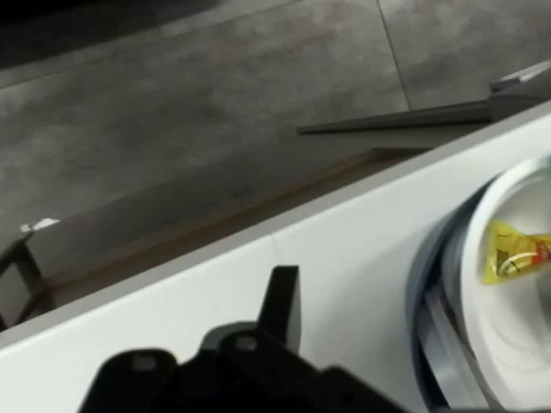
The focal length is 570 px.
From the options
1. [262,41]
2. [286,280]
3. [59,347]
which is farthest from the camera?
[262,41]

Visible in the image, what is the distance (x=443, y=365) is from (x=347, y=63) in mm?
997

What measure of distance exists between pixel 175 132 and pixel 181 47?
157 mm

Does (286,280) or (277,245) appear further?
(277,245)

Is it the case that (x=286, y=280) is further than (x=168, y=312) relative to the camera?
No

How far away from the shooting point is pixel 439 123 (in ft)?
1.906

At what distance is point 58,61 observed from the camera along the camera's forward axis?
1055mm

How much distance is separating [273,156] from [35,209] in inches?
18.41

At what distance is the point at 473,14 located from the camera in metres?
1.256

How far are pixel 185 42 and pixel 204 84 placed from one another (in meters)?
0.083

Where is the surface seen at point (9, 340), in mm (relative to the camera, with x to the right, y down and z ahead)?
(-126, 65, 293)

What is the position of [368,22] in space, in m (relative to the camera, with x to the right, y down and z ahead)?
(0.196, -0.387, 1.192)

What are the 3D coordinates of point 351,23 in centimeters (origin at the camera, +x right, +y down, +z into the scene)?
(16.0, -38.1, 118.3)

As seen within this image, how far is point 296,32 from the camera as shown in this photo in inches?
45.46

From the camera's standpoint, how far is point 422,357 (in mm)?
284

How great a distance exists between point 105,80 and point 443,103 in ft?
2.320

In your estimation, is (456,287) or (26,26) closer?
(456,287)

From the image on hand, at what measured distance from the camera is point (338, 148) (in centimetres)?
68.3

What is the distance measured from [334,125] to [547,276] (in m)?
0.596

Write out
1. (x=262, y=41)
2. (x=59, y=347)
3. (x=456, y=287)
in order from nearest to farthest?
(x=456, y=287), (x=59, y=347), (x=262, y=41)

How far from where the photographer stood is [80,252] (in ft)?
1.993

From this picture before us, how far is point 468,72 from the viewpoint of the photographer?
1272mm

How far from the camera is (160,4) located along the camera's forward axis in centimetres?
108.2
